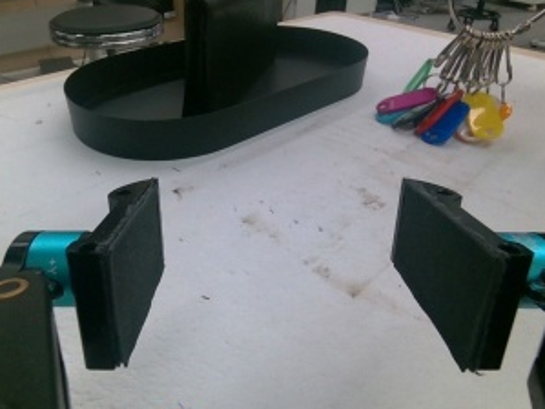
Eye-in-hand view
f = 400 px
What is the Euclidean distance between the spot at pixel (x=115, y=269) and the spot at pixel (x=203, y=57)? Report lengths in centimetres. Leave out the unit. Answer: 21.8
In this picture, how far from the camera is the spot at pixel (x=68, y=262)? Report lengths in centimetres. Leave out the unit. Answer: 7.2
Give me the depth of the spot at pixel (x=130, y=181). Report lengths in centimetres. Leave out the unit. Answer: 24.6
